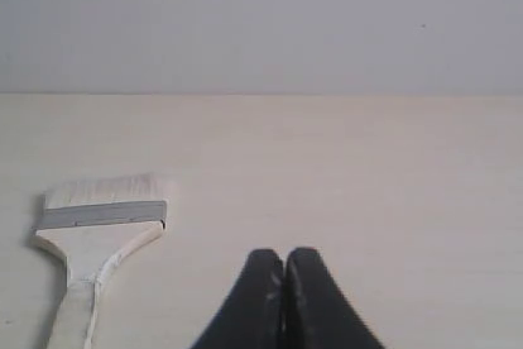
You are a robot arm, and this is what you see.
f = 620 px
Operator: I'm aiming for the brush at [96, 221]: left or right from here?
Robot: left
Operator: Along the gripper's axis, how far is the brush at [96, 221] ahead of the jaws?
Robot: about 32.8 cm
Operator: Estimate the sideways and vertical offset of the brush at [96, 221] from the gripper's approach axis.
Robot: 13.9 cm to the left / 17.1 cm down
